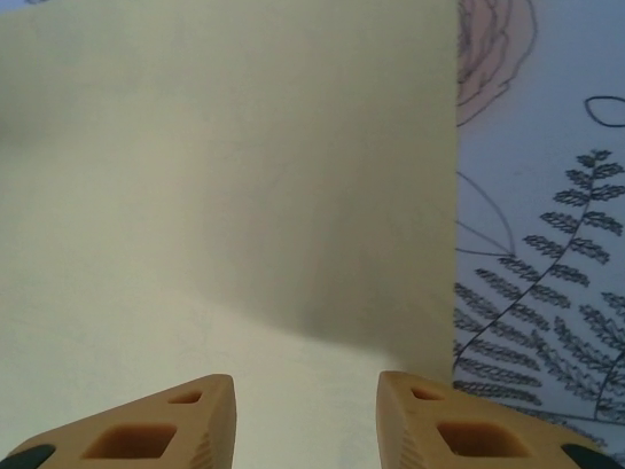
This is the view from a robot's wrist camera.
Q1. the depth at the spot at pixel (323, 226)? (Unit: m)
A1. The depth is 0.097m.

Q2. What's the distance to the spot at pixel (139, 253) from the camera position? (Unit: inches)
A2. It's roughly 4.8in from the lens.

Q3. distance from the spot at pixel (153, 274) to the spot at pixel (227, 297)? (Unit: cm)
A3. About 2.4cm, straight-line.

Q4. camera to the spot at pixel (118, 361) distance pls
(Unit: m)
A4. Maybe 0.138m.

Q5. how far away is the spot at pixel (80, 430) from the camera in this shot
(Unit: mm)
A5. I'd estimate 68mm.

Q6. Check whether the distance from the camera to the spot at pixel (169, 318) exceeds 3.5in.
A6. Yes

